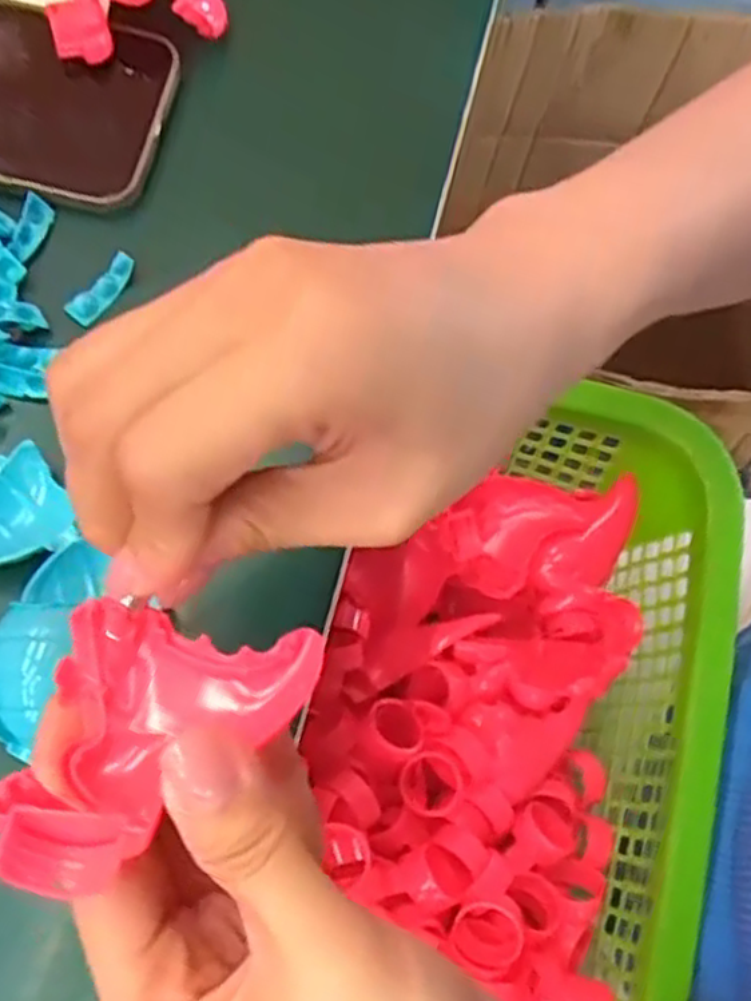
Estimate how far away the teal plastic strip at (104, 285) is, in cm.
32.4
